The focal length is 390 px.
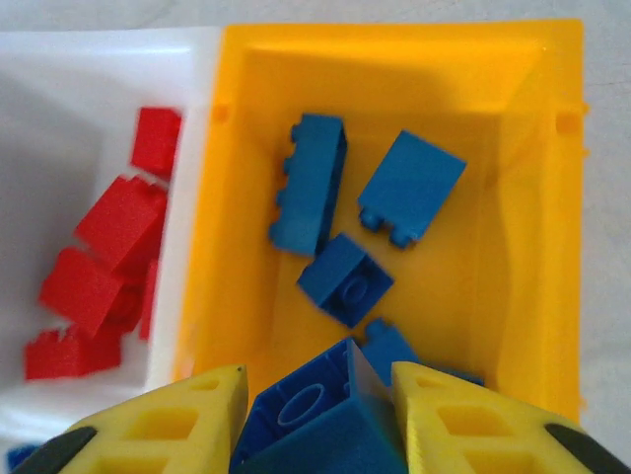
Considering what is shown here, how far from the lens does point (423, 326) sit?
0.612ft

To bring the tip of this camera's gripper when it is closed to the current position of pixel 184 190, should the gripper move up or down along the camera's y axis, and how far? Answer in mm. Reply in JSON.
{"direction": "up", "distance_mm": 52}

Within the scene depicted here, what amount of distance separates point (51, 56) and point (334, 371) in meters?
0.171

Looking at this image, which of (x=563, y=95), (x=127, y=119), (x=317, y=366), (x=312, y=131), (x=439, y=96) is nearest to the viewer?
(x=317, y=366)

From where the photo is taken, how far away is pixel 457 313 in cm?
18.4

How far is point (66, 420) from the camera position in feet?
0.559

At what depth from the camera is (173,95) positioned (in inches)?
7.12

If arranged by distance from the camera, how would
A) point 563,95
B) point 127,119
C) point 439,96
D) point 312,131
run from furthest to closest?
point 127,119
point 312,131
point 439,96
point 563,95

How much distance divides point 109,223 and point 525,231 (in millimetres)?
182

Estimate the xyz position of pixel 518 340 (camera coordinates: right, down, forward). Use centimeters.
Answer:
(6.9, 3.4, 12.8)

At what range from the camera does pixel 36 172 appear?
19.5cm

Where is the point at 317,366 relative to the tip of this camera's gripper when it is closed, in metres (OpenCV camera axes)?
(0.000, -0.004, 0.001)

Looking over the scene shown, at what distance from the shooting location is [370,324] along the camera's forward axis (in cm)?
16.9

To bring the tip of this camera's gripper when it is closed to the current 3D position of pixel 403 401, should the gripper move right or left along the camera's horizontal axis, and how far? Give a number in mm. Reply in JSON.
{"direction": "right", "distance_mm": 17}

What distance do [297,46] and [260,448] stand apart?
123 mm

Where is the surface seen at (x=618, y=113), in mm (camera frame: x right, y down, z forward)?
(148, -60, 185)

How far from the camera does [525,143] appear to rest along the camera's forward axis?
0.135 meters

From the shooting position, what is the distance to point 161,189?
0.199 metres

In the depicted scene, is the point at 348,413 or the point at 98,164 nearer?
the point at 348,413

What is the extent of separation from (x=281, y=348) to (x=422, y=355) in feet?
0.227

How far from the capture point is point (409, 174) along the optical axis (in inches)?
6.47

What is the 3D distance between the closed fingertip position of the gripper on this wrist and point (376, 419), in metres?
0.025

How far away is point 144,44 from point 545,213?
6.07 inches

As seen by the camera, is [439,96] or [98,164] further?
[98,164]

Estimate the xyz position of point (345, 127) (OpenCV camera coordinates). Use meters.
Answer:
(0.017, -0.053, 0.185)

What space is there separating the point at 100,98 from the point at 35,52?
1.37 inches

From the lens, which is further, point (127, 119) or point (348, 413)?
point (127, 119)
